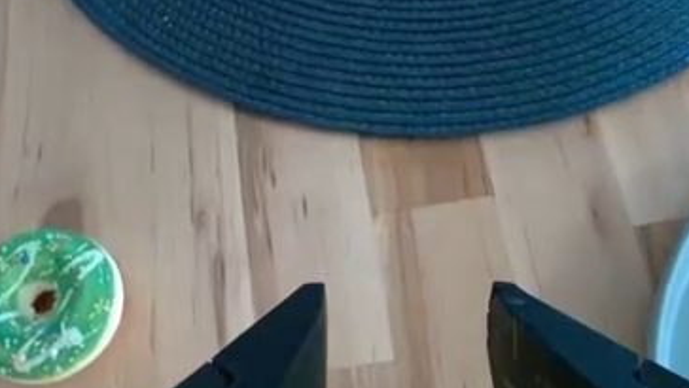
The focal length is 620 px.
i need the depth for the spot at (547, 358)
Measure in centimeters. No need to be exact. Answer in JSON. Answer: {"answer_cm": 8}
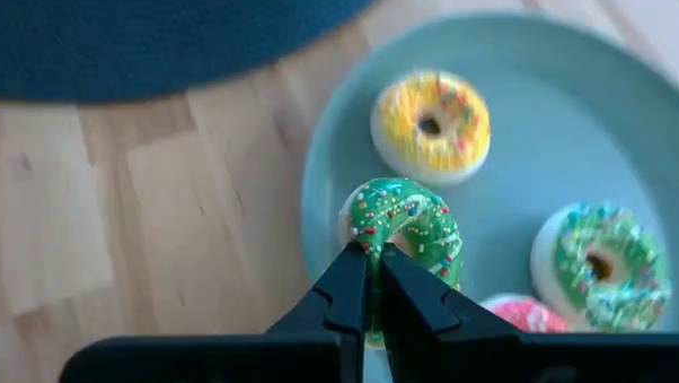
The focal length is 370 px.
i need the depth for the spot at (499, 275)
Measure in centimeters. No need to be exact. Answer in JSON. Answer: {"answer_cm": 15}
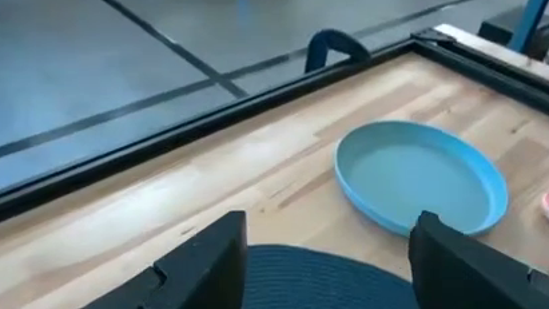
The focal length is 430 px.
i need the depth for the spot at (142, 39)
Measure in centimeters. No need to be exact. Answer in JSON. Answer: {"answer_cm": 291}
